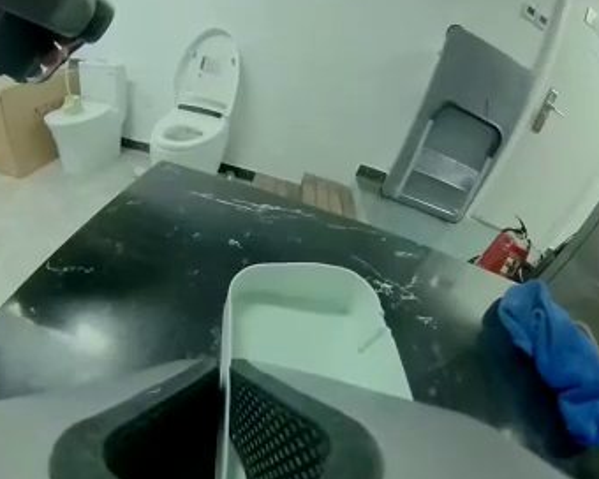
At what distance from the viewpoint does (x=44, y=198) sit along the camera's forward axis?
1.14m

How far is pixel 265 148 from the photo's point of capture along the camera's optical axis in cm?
183.8

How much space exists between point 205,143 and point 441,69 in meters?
1.43

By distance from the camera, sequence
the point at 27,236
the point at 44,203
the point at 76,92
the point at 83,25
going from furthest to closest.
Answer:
1. the point at 76,92
2. the point at 44,203
3. the point at 27,236
4. the point at 83,25

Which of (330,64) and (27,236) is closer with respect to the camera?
(27,236)

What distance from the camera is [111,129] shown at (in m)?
1.50

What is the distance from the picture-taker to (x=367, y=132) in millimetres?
1755

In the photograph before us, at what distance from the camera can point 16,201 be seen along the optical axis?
1.03 m

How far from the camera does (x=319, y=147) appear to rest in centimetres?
182.6

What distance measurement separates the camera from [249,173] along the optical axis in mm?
1930

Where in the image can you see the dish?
(303, 324)

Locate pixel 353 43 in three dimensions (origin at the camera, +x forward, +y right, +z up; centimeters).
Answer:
(140.4, 37.5, 115.7)

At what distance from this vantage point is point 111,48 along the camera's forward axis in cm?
130.7

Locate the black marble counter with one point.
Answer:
[134,256]

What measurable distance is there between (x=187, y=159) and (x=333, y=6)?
1256mm

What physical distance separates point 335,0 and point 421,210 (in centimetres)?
144.5

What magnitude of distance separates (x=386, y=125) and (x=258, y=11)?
108.3cm

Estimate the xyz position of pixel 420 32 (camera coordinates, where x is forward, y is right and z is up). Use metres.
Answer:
(1.348, 0.788, 1.203)

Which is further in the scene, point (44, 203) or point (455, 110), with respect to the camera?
point (455, 110)
